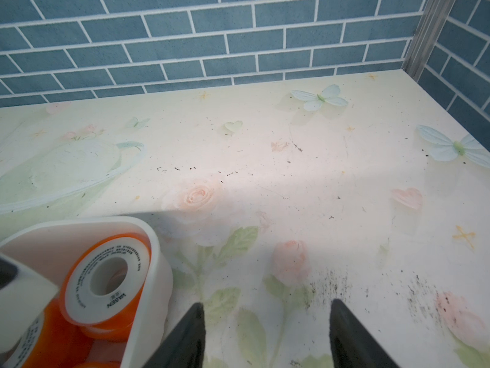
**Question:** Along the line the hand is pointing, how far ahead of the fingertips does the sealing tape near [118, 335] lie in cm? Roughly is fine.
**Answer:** Measured along the approach axis, the fingertips are short of the sealing tape near [118, 335] by 4 cm.

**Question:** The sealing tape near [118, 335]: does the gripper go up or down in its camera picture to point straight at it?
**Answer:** To be aimed dead at the sealing tape near [118, 335], I should move in my camera view down.

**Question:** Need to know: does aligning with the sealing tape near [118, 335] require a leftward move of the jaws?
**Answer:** yes

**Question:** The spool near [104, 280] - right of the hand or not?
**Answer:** no

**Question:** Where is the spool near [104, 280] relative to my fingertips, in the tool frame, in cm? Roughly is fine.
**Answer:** Measured from the fingertips in the tool frame, the spool near [104, 280] lies 14 cm left, 6 cm down and 7 cm forward.

